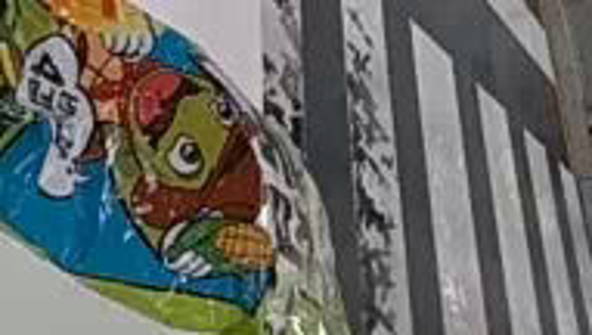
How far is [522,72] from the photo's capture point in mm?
5336

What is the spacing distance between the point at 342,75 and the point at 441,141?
0.984m

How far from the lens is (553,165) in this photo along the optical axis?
5524mm

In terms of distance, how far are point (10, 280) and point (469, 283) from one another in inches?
124.57

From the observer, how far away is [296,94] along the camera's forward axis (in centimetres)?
226.9

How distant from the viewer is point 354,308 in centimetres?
235.2

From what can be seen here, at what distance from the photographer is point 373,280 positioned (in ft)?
8.234

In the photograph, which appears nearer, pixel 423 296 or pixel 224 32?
pixel 224 32

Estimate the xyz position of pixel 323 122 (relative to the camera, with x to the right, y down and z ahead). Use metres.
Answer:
(0.089, -0.161, 2.411)

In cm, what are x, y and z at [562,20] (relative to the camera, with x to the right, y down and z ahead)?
(239.2, -136.6, 655.6)

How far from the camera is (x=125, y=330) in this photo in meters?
0.437

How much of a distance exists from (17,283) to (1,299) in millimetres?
14

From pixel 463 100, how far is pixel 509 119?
0.891 m

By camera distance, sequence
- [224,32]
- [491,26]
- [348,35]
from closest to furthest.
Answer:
[224,32] < [348,35] < [491,26]

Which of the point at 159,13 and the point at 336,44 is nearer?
the point at 159,13

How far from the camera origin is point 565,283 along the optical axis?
5.000 metres

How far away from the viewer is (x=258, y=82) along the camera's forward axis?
639 millimetres

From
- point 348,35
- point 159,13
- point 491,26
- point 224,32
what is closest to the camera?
point 159,13

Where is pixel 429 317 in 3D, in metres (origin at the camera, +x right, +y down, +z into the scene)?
(0.508, 0.587, 2.883)

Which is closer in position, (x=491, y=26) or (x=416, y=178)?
(x=416, y=178)

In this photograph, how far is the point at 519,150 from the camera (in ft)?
15.433

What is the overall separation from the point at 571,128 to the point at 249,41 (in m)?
6.066

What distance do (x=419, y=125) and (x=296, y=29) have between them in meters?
1.062
